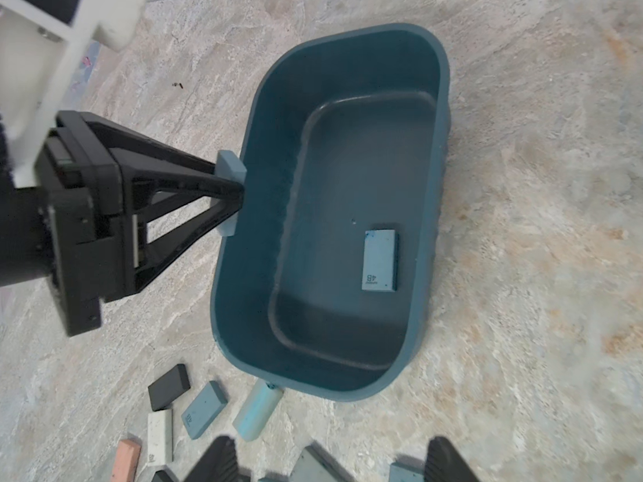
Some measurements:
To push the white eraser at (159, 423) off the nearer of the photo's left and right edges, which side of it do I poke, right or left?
right

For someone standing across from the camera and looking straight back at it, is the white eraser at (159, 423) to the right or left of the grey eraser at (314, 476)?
right

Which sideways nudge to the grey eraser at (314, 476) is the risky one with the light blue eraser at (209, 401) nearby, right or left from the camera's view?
left

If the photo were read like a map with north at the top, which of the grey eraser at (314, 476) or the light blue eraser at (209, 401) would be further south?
the grey eraser

